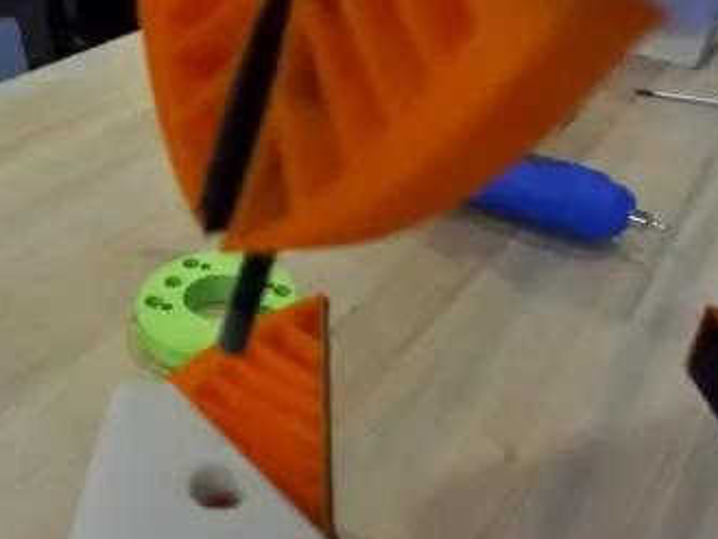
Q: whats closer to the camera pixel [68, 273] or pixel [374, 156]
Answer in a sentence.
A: Comparing pixel [68, 273] and pixel [374, 156], the smaller distance from the camera belongs to pixel [374, 156].
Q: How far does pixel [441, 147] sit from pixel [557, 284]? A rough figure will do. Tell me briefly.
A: Straight-line distance, pixel [557, 284] to pixel [441, 147]: 400 millimeters.
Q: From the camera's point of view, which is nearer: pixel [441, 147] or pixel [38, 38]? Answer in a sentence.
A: Comparing pixel [441, 147] and pixel [38, 38], the smaller distance from the camera belongs to pixel [441, 147].
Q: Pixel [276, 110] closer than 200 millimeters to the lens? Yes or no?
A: yes
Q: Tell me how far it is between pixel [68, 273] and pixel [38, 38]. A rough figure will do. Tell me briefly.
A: Straight-line distance, pixel [68, 273] to pixel [38, 38]: 1958 millimeters.
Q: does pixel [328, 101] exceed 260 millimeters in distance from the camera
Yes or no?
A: no
